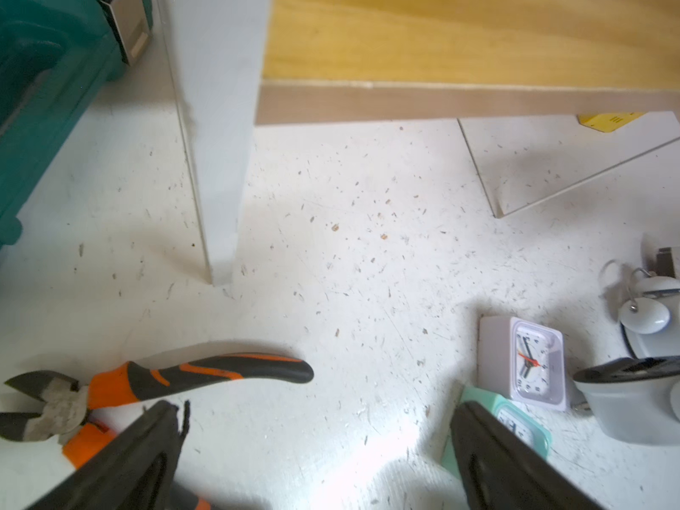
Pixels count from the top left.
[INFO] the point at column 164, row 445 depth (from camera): 8 centimeters.
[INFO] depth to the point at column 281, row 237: 21 centimeters.
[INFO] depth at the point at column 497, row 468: 8 centimeters.
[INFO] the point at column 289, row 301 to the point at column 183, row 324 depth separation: 3 centimeters.
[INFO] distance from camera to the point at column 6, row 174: 12 centimeters.
